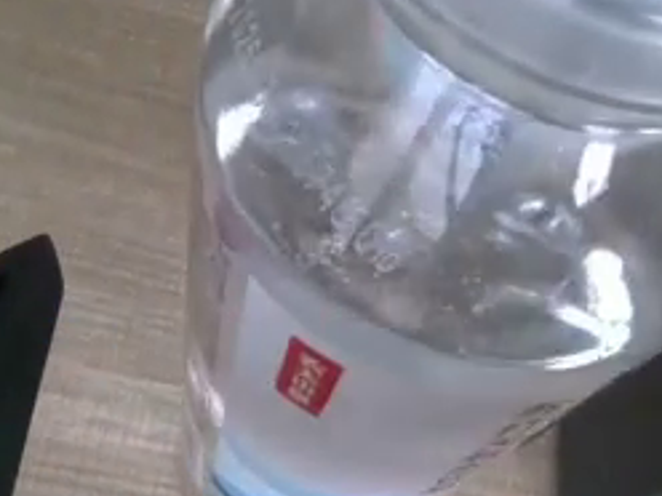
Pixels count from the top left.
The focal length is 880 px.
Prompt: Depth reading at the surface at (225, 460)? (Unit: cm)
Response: 13.4

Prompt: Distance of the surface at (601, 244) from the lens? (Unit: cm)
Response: 7.3

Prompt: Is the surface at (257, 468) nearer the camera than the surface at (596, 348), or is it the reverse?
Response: surface at (596, 348)

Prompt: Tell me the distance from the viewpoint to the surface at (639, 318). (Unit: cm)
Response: 7.7

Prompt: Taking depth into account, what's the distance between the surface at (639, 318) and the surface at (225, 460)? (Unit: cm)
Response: 7.6

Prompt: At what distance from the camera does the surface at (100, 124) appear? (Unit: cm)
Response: 25.7

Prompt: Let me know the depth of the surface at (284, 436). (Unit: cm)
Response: 10.6

